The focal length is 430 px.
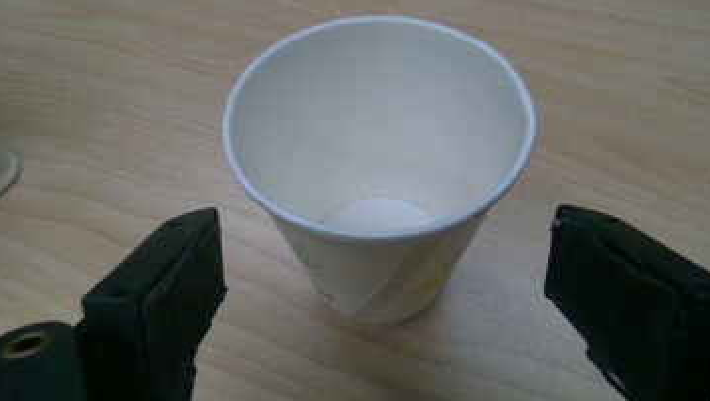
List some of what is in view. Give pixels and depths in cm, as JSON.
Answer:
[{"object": "white paper cup", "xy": [380, 160], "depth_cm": 15.5}]

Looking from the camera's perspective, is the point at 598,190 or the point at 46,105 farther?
the point at 46,105

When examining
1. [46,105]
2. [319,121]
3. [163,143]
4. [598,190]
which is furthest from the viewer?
[46,105]

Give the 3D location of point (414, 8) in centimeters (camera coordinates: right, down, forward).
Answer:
(3.6, -11.7, 26.1)

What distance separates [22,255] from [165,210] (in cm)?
6.1

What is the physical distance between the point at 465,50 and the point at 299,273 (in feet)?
0.329

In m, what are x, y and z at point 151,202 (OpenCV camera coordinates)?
(-0.091, 0.001, 0.190)

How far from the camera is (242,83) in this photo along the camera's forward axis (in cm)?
11.0

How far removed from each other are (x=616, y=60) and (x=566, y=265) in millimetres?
186

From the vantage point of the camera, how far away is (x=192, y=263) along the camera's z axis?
0.080 meters

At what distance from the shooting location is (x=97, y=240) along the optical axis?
18.1cm

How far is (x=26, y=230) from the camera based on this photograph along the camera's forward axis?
7.31 inches

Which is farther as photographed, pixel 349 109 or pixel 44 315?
pixel 44 315

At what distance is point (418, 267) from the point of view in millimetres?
104

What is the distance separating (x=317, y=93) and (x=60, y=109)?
17.9 cm

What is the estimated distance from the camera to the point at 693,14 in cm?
24.2

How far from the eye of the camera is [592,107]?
0.681ft

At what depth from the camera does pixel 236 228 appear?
0.180 metres
